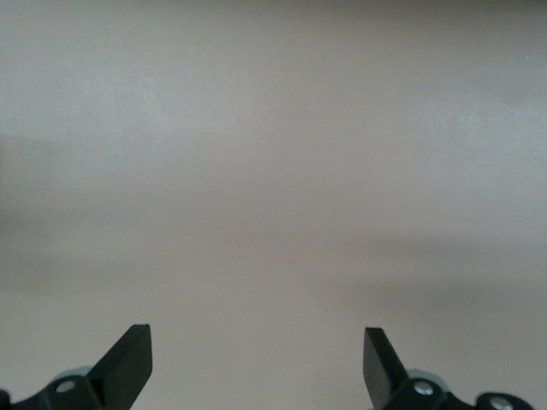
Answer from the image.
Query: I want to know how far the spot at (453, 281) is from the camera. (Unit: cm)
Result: Roughly 55.5 centimeters.
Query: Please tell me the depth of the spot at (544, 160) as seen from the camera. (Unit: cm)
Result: Roughly 52.6 centimeters.
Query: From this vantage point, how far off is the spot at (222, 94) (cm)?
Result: Roughly 54.3 centimeters.
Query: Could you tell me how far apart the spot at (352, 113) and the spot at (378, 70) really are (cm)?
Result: Roughly 7.2 centimeters.
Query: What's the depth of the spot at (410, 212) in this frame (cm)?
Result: Roughly 54.7 centimeters.
